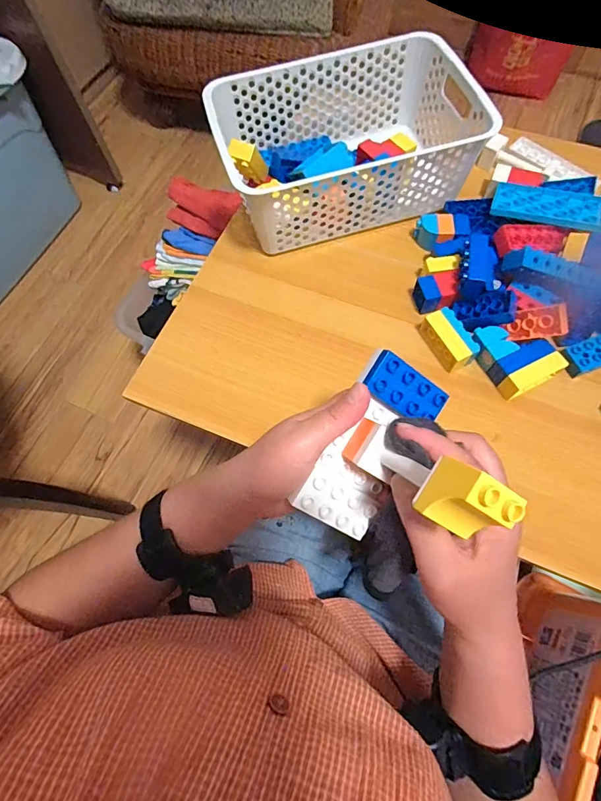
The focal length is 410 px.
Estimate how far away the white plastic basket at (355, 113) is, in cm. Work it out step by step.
Edge pixels: (227, 173), (492, 101)
True span ≈ 35.1 cm
Span in pixels = √((492 - 227)² + (173 - 101)²) = 275 px
Distance = focal length · true span / span in pixels = 410 · 35.1 / 275 = 52.3 cm
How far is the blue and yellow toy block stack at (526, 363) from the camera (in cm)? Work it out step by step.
Edge pixels: (479, 328), (525, 392)
True span ≈ 8.6 cm
Span in pixels = √((525 - 479)² + (392 - 328)²) = 79 px
Distance = focal length · true span / span in pixels = 410 · 8.6 / 79 = 44.6 cm
